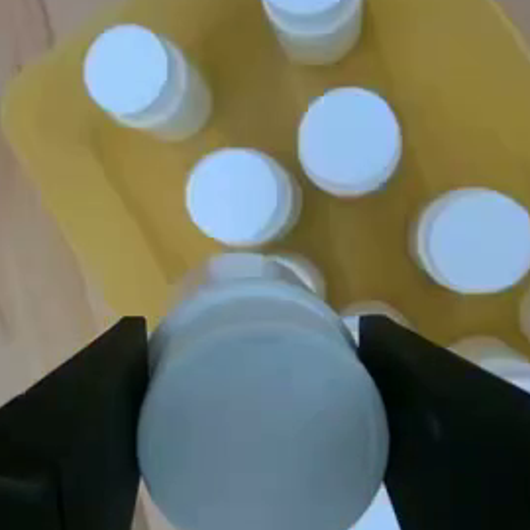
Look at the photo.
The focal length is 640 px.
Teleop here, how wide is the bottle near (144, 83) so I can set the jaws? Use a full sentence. The width across the bottle near (144, 83) works out to 3.8 cm.
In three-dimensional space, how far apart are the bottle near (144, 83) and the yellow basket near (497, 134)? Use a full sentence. The direct distance between the bottle near (144, 83) and the yellow basket near (497, 134) works out to 16.1 cm.
